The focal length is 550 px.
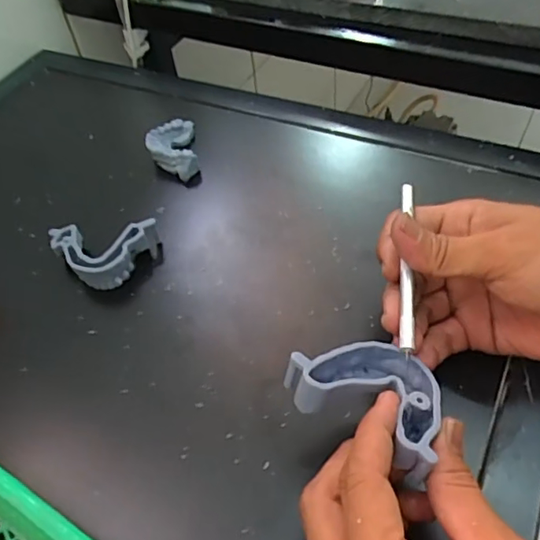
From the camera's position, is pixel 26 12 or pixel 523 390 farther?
pixel 26 12

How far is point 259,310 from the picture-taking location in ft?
1.263

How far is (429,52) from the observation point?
1.571ft

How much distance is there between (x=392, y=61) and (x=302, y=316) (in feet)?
0.867

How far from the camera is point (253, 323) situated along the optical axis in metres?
0.378

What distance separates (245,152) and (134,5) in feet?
0.809

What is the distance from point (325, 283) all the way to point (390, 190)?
0.115 meters

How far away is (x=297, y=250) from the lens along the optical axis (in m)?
0.413

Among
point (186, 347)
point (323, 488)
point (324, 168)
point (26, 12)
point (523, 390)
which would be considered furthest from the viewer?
point (26, 12)

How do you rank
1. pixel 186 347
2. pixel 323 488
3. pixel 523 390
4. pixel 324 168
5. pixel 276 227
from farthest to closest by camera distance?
pixel 324 168, pixel 276 227, pixel 186 347, pixel 523 390, pixel 323 488

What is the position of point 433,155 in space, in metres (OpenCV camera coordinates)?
(0.138, -0.097, 0.467)

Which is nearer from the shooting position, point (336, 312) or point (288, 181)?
point (336, 312)

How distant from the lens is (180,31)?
58.5 cm

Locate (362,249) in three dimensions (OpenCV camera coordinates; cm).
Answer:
(6.9, -1.5, 41.3)

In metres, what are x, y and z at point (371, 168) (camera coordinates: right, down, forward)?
(0.087, -0.087, 0.472)

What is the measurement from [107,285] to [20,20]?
0.451 meters

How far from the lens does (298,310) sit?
380 millimetres

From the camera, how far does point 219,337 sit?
1.226 feet

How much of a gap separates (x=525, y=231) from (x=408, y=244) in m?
0.061

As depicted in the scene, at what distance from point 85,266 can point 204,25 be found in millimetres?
302

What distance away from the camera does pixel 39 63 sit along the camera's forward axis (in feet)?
2.072

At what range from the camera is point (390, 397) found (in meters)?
0.260

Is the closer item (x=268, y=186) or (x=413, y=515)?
(x=413, y=515)
